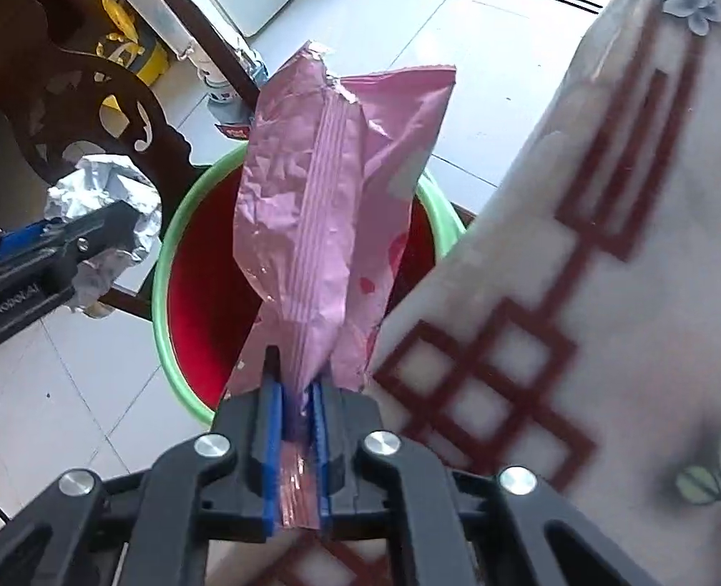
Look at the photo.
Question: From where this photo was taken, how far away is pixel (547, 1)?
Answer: Looks like 107.8 centimetres.

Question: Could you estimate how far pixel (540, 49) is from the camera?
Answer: About 104.0 centimetres from the camera.

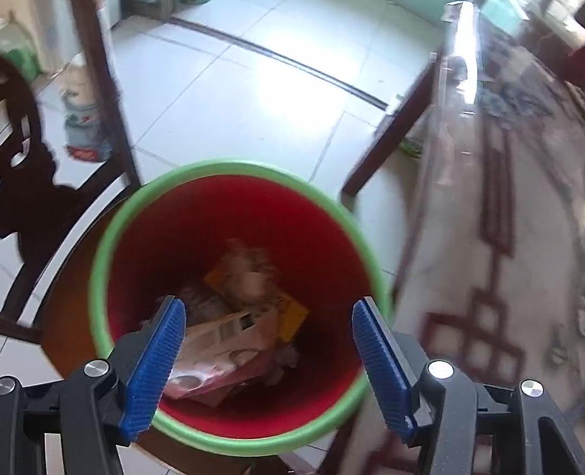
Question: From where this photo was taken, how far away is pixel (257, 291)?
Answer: Looks like 38.6 centimetres.

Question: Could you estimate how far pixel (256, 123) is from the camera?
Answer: About 117.4 centimetres from the camera.

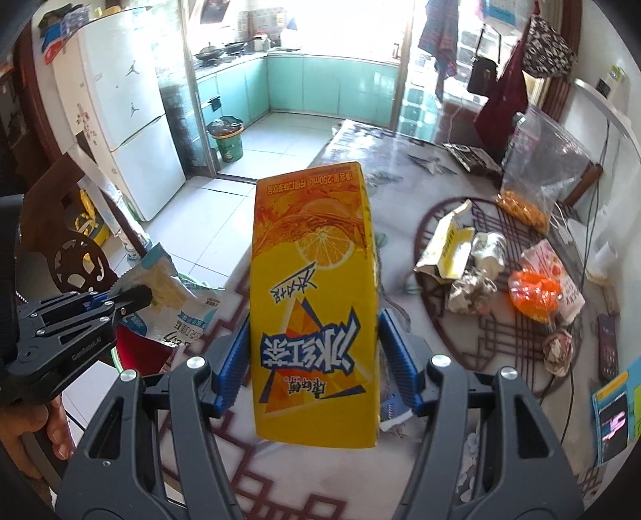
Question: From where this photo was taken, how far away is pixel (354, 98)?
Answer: Looks like 221.5 centimetres.

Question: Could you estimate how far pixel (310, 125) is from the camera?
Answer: About 232.3 centimetres from the camera.

